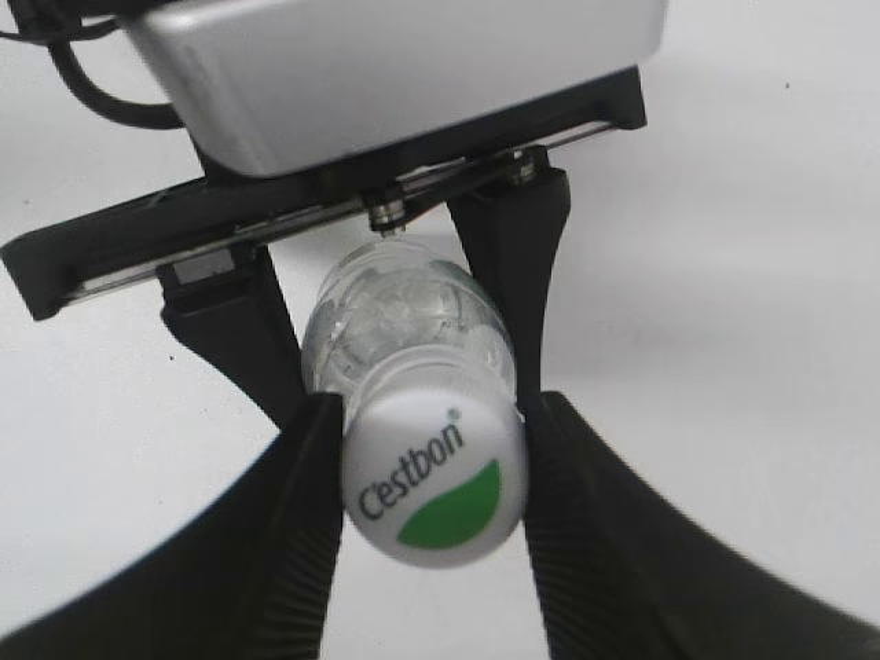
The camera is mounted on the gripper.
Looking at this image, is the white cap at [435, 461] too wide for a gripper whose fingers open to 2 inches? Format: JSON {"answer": false}
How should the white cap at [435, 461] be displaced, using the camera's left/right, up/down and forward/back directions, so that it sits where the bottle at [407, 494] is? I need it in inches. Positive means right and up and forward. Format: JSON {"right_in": -0.2, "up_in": -0.2, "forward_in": 0.1}
